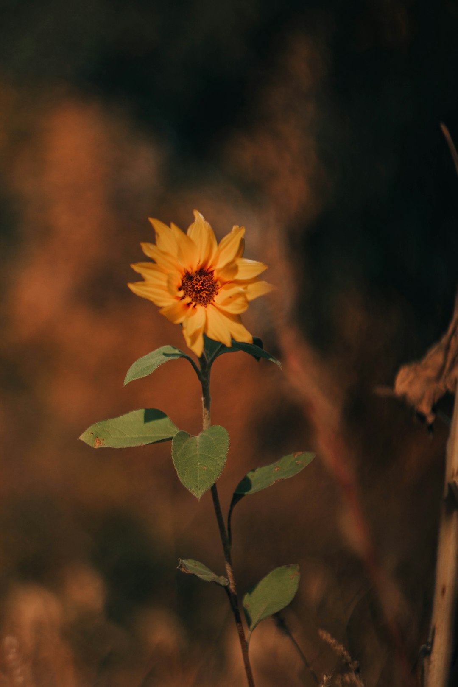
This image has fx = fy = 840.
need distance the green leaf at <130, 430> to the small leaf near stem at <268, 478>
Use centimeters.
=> 10.1
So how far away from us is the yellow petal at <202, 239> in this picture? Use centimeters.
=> 51.3
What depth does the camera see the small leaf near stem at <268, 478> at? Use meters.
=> 0.567
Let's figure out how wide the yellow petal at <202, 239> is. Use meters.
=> 0.013
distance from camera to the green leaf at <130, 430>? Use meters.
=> 0.536
